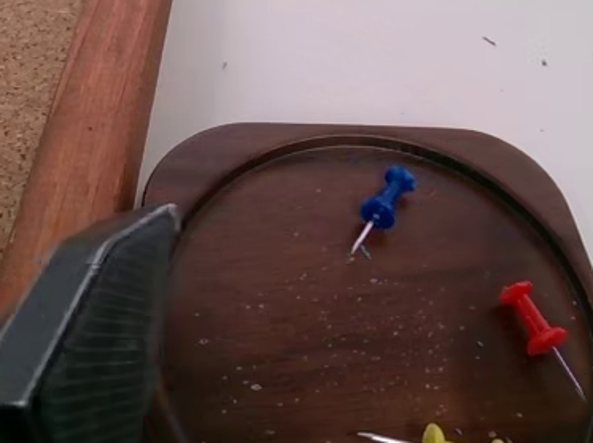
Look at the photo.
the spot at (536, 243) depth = 138 mm
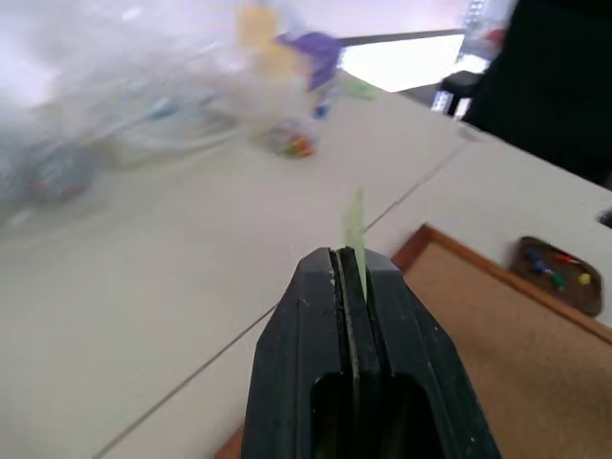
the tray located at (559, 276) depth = 381 mm
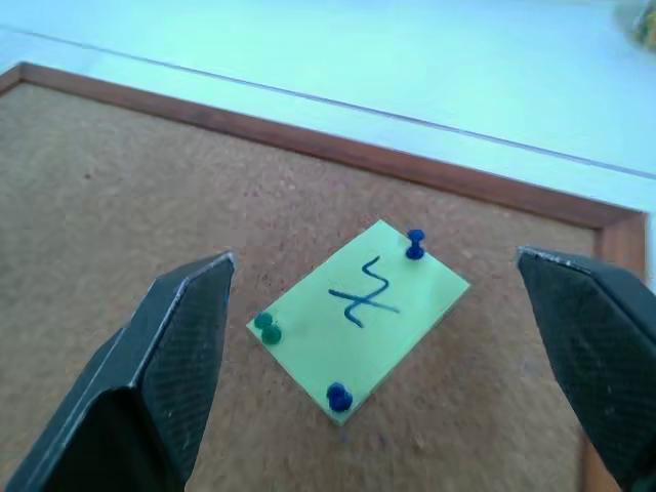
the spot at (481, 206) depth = 191 mm
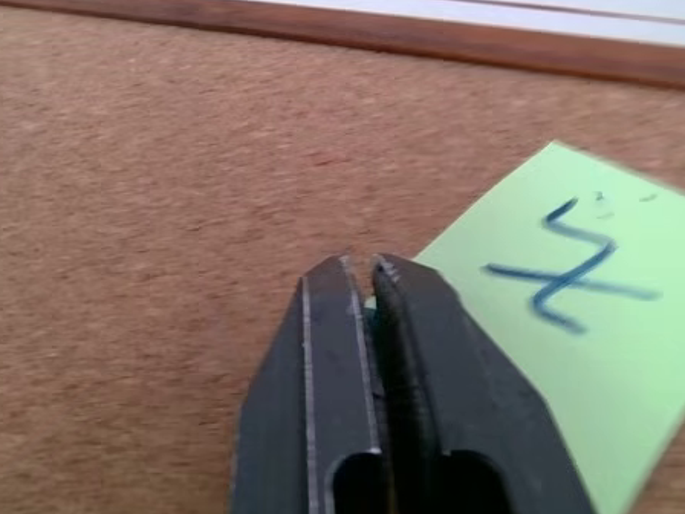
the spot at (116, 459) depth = 95 mm
